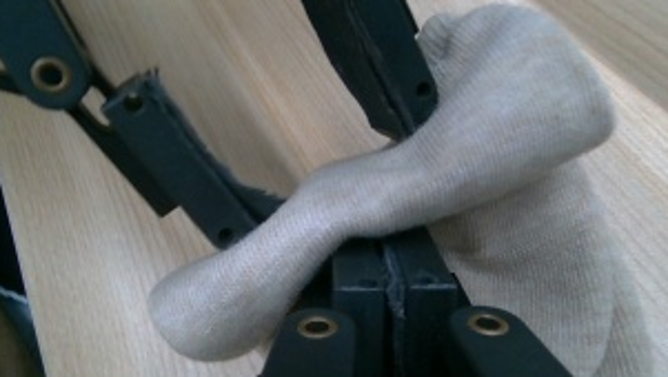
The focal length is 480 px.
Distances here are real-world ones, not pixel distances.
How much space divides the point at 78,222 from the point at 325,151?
0.248 ft

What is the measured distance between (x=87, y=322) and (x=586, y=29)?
0.167m

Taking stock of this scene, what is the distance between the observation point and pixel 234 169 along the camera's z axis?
14.2 cm

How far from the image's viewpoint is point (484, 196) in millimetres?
75

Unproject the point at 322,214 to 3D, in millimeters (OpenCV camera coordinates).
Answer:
(-2, 4, 75)

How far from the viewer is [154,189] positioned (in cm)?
8.7

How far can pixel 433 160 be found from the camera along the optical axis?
75 mm

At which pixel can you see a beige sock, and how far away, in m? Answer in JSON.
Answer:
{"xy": [438, 158], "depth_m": 0.075}

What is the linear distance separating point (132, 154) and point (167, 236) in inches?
2.24

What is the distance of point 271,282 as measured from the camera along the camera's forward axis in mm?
72

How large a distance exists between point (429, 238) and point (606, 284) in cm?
3.6

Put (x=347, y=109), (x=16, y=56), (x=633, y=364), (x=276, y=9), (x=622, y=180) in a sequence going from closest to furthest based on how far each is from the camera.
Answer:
(x=16, y=56)
(x=633, y=364)
(x=622, y=180)
(x=347, y=109)
(x=276, y=9)

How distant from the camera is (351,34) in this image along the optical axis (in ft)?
0.286

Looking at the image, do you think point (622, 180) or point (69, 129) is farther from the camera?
point (69, 129)

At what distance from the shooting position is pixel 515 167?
0.244ft

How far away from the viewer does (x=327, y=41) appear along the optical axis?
0.100m

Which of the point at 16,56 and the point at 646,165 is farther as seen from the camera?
the point at 646,165

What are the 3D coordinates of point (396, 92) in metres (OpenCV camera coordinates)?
(0.011, -0.018, 0.090)
